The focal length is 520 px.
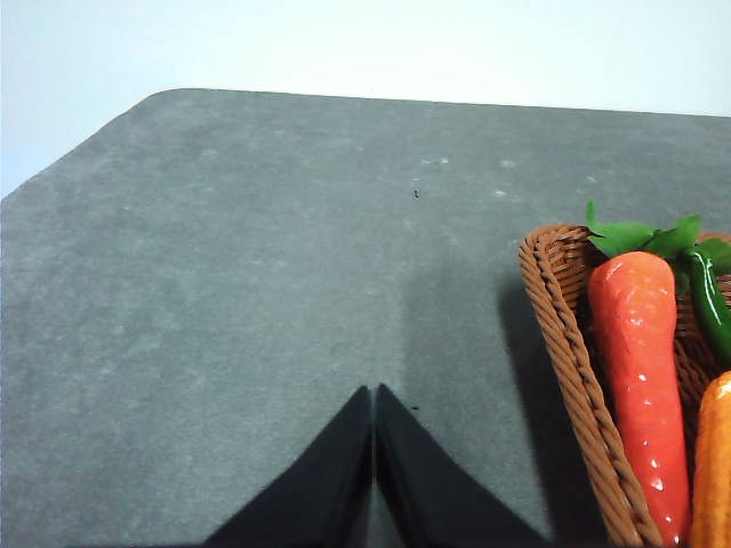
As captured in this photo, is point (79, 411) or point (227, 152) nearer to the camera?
point (79, 411)

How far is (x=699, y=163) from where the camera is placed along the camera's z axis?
57.8 cm

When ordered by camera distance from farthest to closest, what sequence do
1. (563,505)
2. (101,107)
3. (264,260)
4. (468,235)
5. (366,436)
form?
(101,107), (468,235), (264,260), (563,505), (366,436)

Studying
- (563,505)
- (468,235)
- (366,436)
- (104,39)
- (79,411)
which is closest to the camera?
(366,436)

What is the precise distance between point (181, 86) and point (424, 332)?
1.941 ft

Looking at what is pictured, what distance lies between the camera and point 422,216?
0.454 meters

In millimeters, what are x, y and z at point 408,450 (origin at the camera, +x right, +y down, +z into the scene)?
(5, 32, 93)

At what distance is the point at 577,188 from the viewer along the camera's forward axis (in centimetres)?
51.3

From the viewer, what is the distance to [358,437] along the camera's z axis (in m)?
0.099

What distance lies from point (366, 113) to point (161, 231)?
36.0 cm

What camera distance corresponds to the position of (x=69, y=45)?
0.706 m

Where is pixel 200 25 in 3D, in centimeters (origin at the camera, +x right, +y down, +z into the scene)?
(-23.6, -32.5, 68.5)

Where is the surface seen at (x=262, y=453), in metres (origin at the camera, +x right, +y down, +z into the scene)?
(-0.056, 0.086, 0.249)

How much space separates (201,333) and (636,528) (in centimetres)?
24.8

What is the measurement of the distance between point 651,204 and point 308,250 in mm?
326

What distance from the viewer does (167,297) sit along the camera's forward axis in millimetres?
344

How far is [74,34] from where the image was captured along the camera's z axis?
0.697m

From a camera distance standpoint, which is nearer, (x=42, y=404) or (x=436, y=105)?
(x=42, y=404)

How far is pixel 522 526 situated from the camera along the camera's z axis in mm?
71

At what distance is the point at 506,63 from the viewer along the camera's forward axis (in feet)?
2.292

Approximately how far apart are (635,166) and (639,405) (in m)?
0.412

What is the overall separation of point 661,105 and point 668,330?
595 mm

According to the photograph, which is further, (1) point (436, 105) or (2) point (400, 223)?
(1) point (436, 105)
